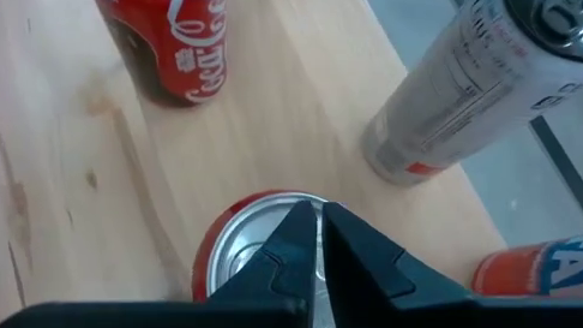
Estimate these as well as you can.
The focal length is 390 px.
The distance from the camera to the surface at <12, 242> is 35.7cm.
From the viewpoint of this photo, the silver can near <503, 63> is 13.7cm away.
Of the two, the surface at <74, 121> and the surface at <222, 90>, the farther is the surface at <74, 121>.
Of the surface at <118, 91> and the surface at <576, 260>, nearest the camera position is the surface at <576, 260>.
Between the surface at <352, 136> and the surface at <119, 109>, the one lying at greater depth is the surface at <119, 109>.
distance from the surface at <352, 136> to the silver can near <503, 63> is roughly 14.5cm
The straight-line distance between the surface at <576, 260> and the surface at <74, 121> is 43.0cm.
